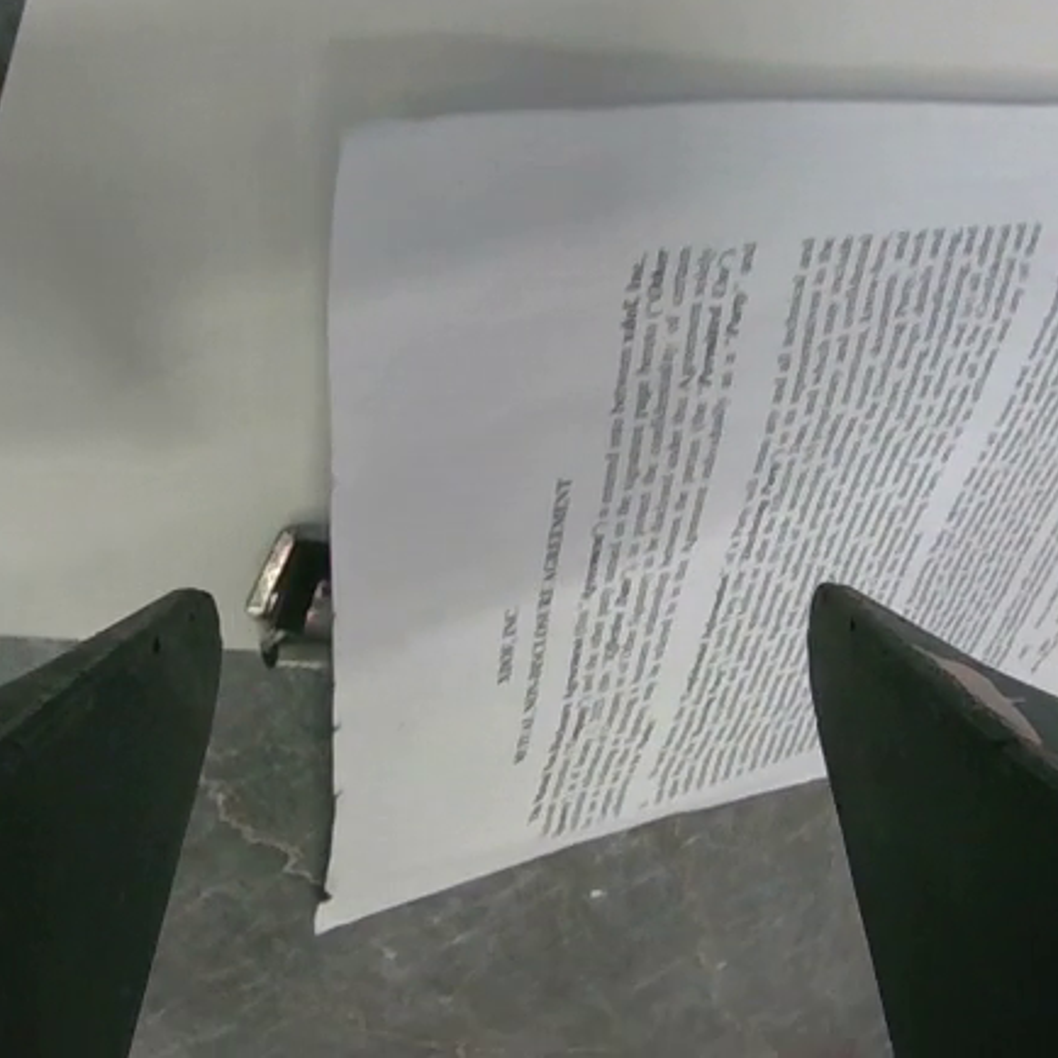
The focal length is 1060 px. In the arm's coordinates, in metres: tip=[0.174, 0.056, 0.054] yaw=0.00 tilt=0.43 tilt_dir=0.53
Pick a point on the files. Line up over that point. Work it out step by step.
Files: at (837, 449)
Going straight down, the gripper lands at: (412, 433)
Gap right in the picture ~ 0.094 m
Gap up in the picture ~ -0.030 m
Picture right, in the arm's axes = (cos(yaw), sin(yaw)) = (cos(0.00), sin(0.00)) = (1.000, 0.000)
Picture up, in the arm's axes = (-sin(yaw), cos(yaw)) = (0.000, 1.000)
Move = gap right * picture right + gap up * picture up = 0.094 * (1.000, 0.000) + (-0.030) * (0.000, 1.000) = (0.094, -0.030) m
Target = tip + move = (0.174, 0.056) + (0.094, -0.030) = (0.268, 0.026) m
Distance to move = sqrt(0.094**2 + (-0.030)**2) = 0.099 m
Already lined up (within 0.02 m)? 0.099 >= 0.02, so no
